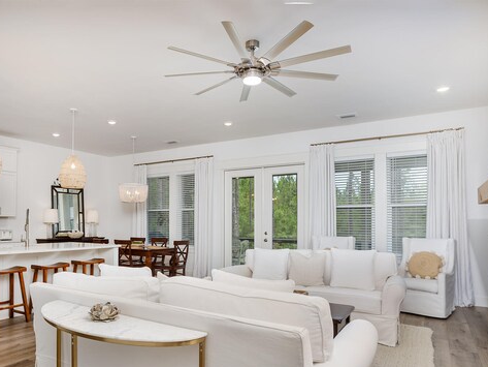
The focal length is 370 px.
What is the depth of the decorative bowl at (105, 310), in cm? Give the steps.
Opposite edges: (88, 314), (118, 309)
True size ~ 15.4 cm
Apparent size = sqrt((118 - 88)**2 + (314 - 309)**2) = 30 px
Distance from the camera = focal length * true size / apparent size = 370 * 15.4 / 30 = 189.9 cm
